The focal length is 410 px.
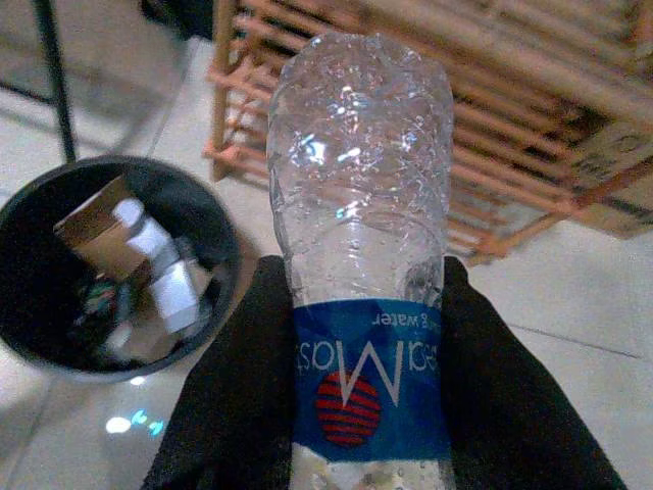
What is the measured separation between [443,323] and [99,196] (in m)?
0.511

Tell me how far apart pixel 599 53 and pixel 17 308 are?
700mm

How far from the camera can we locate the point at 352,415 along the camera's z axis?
0.063 metres

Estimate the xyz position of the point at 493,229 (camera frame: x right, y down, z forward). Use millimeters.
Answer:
(342, -27, 832)

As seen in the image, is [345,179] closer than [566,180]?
Yes

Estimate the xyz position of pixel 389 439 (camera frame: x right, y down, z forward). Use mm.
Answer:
(10, 30, 62)

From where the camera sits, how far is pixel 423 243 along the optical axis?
77 mm

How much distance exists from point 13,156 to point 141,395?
0.455 m

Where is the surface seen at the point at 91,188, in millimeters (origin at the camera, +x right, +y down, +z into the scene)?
(-289, -67, 505)

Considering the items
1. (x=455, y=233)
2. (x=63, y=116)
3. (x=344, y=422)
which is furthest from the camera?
(x=455, y=233)

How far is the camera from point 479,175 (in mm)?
591

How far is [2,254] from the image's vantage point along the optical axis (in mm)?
435

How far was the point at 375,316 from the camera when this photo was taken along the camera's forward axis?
6.6 cm

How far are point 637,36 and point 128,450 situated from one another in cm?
83.1

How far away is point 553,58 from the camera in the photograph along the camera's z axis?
0.413 meters

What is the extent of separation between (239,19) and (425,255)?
56.1cm

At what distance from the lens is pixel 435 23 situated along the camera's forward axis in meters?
0.389

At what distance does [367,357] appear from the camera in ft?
0.211

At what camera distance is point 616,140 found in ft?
2.296

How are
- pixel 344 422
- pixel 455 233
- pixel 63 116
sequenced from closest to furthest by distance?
pixel 344 422, pixel 63 116, pixel 455 233

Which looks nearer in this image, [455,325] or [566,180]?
[455,325]

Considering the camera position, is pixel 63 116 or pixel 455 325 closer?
pixel 455 325

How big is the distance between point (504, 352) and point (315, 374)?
3.0 centimetres
